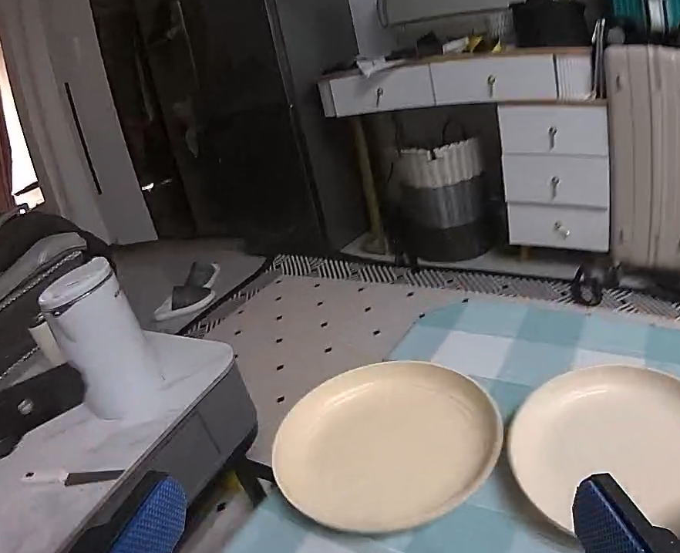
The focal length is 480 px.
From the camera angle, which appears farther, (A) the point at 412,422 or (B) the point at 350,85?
(B) the point at 350,85

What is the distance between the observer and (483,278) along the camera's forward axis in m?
1.558

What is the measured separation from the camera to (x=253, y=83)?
1776 mm

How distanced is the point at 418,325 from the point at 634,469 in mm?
315

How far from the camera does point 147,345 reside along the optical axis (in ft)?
2.423

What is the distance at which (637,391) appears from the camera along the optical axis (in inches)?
14.54

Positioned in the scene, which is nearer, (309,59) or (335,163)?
(309,59)

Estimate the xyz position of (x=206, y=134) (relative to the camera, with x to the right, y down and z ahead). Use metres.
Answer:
(-0.629, -0.677, 2.100)

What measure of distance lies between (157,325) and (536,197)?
146.6 centimetres

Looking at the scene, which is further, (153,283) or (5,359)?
(153,283)

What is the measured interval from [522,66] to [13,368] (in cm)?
181.0

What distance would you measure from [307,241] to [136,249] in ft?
4.624

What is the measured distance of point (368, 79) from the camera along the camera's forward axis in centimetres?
154.0

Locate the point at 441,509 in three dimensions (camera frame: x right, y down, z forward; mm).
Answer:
(74, 171, 313)

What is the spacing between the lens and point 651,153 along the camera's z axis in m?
1.120

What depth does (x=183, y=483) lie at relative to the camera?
2.172 ft

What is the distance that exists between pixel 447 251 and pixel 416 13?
1.010m

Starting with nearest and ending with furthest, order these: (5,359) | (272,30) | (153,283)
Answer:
(5,359) < (272,30) < (153,283)

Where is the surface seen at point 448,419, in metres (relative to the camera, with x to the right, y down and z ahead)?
(0.099, 0.130, 0.410)

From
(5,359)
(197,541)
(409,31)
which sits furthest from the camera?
(409,31)

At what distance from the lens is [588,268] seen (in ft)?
4.621

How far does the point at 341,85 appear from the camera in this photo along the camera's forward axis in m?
1.609

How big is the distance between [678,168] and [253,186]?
1.666 m
